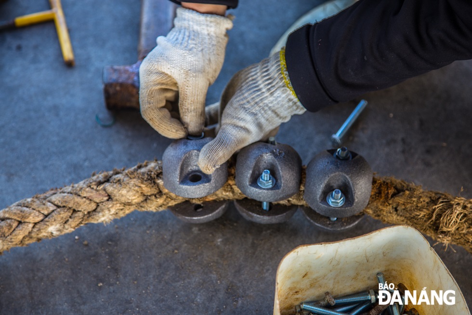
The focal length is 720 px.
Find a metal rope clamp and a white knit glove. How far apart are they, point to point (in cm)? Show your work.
Metal rope clamp: pixel (192, 180), depth ≈ 85.2 cm
White knit glove: pixel (182, 73), depth ≈ 86.1 cm
Gap across the image ≈ 12.9 cm
Depth gap = 86.1 - 85.2 = 0.9 cm
Total distance = sqrt(gap across the image^2 + depth gap^2) = sqrt(12.9^2 + 0.9^2) = 12.9 cm
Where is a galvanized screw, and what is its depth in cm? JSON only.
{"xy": [348, 123], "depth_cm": 92.5}
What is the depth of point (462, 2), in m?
0.723
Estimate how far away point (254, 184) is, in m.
0.837
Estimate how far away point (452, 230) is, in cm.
83.3
